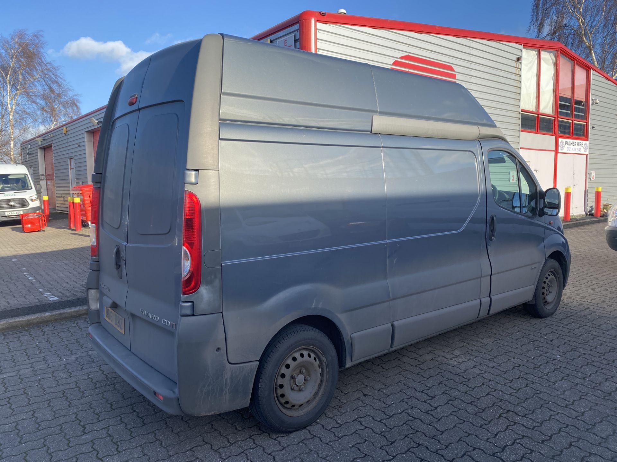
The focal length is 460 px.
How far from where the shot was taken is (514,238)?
4742 mm

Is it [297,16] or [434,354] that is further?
[297,16]

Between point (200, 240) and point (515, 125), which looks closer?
point (200, 240)

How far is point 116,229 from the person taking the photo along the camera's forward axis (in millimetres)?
3385

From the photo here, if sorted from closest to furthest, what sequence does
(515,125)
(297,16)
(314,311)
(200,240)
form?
(200,240)
(314,311)
(297,16)
(515,125)

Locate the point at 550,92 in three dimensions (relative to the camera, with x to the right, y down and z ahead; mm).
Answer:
(8490, -4857, 16078)

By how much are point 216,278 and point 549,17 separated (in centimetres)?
3227

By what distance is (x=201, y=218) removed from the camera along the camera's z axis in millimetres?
2584

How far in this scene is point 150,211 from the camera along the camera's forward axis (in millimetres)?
2951

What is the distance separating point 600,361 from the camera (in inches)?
167

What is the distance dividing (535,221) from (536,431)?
259cm

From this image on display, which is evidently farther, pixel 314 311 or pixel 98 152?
pixel 98 152

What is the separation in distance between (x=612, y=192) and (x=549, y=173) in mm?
6224

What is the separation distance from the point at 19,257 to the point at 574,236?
14.0 meters

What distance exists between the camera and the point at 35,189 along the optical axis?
16844mm

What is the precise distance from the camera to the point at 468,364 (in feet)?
13.8

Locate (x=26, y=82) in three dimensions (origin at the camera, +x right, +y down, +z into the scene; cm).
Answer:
(-2040, -1077, 3312)

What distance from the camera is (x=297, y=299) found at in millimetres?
2973

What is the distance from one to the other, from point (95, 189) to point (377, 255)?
2.36 meters

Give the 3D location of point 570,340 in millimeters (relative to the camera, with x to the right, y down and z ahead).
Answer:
(2724, 1142, 4766)

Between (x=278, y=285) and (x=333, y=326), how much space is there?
0.64 meters

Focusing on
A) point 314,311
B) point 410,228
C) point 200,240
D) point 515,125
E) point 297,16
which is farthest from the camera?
point 515,125

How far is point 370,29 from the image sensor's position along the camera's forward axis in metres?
9.39
